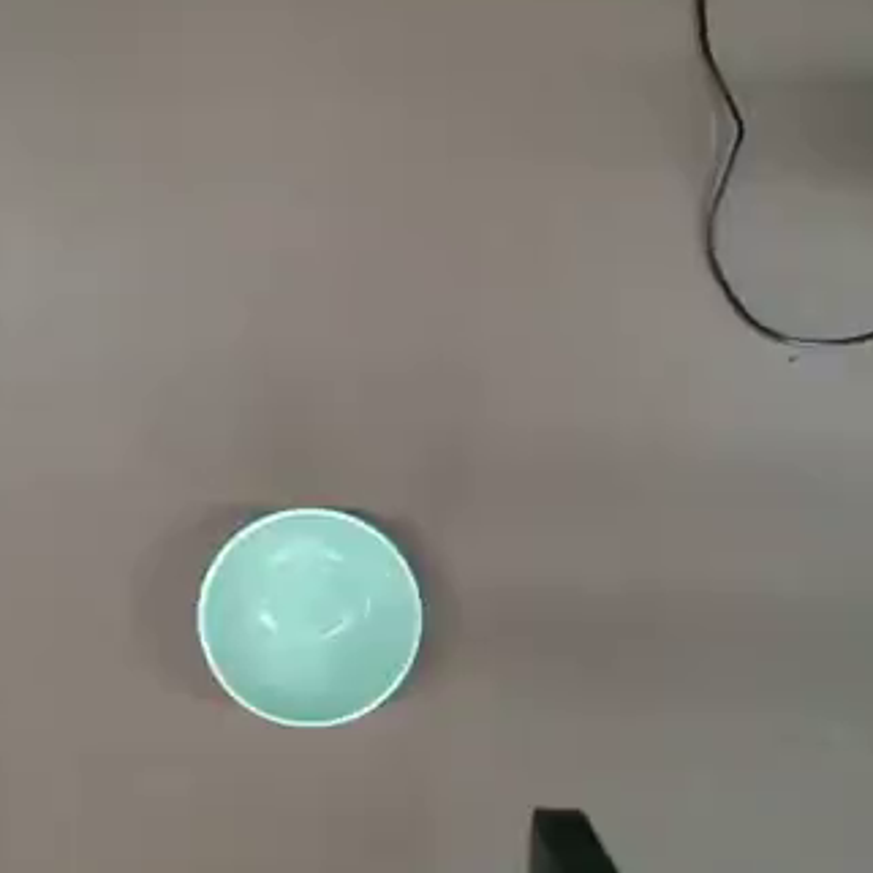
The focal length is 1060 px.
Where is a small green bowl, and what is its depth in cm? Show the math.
Pixel: (311, 615)
Endpoints: (197, 618), (422, 618)
Span in the image = 422 - 197 = 225 px
Physical span: about 12.8 cm
Distance from the camera = focal length * physical span / span in the image = 1060 * 12.8 / 225 = 60.3 cm
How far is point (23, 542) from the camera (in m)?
0.62
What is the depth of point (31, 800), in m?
0.64
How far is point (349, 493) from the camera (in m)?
0.62
